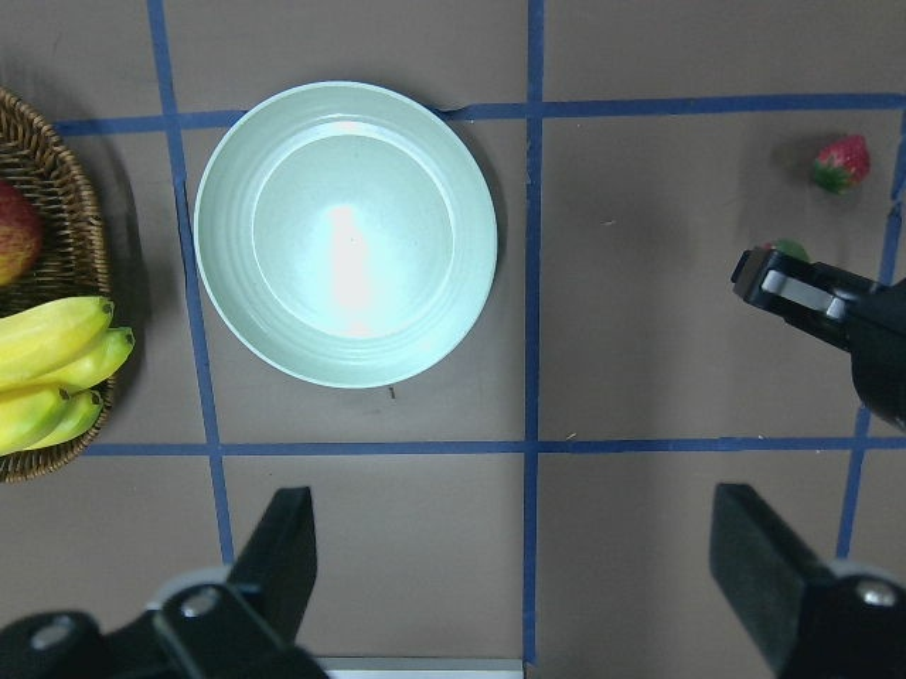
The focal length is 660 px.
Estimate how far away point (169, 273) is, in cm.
46.2
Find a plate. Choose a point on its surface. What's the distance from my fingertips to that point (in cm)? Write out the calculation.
Where the fingertips would meet: at (512, 498), depth: about 15.9 cm
Plate: at (347, 225), depth: about 44.2 cm
Forward = object depth - fingertip depth = 44.2 - 15.9 = 28.3 cm
Right of the fingertips: about -8.9 cm
Down from the fingertips: about -11.3 cm
Straight-line distance = sqrt(forward^2 + right^2 + down^2) = sqrt(28.3^2 + (-8.9)^2 + (-11.3)^2) = 31.7 cm
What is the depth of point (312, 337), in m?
0.460
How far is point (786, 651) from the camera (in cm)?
9.4
